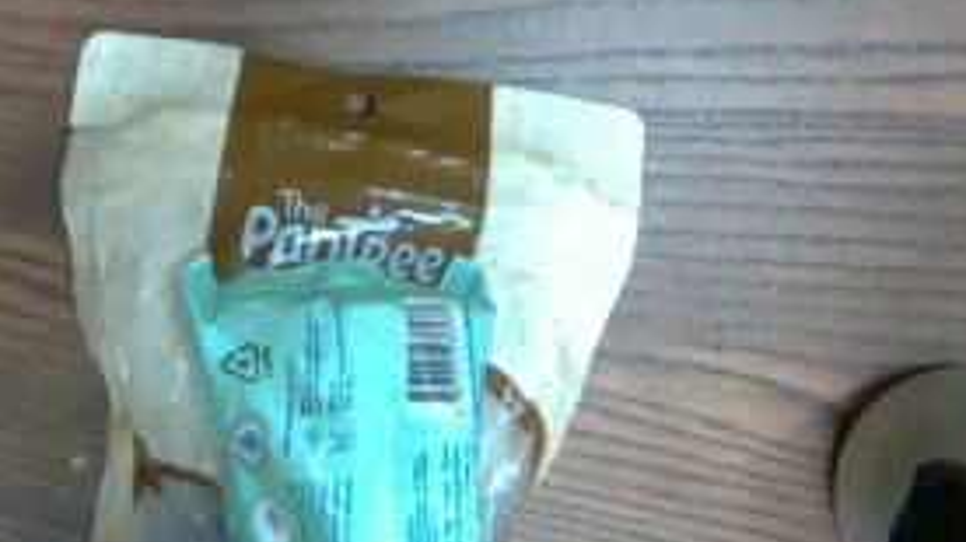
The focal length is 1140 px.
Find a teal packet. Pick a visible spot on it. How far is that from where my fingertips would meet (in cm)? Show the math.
Where the fingertips would meet: at (321, 513), depth ~ 9.5 cm
Teal packet: at (341, 347), depth ~ 26.6 cm
Ahead = object depth - fingertip depth = 26.6 - 9.5 = 17.1 cm
Right of the fingertips ~ 0.3 cm
Down from the fingertips ~ 2.2 cm
Distance = sqrt(ahead**2 + right**2 + down**2) = sqrt(17.1**2 + 0.3**2 + 2.2**2) = 17.2 cm
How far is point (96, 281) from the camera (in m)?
0.298
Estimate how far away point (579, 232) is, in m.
0.301
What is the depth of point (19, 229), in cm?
31.7
